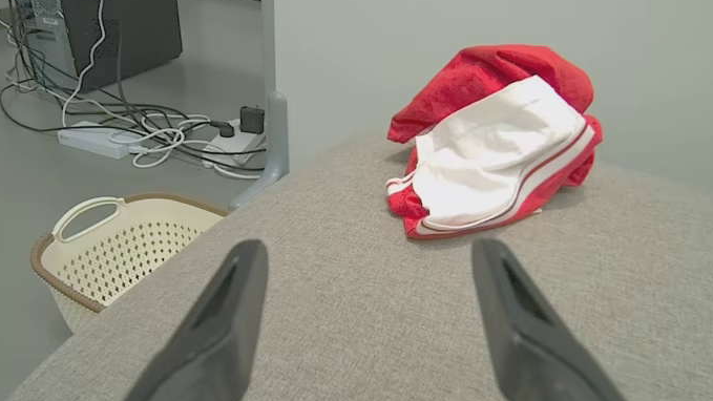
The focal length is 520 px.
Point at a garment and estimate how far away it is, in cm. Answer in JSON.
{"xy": [496, 124], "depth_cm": 36.6}
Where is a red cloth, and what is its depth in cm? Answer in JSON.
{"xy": [487, 66], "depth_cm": 39.2}
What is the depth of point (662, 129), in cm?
72.9
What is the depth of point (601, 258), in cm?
33.8
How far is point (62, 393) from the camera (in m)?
0.25
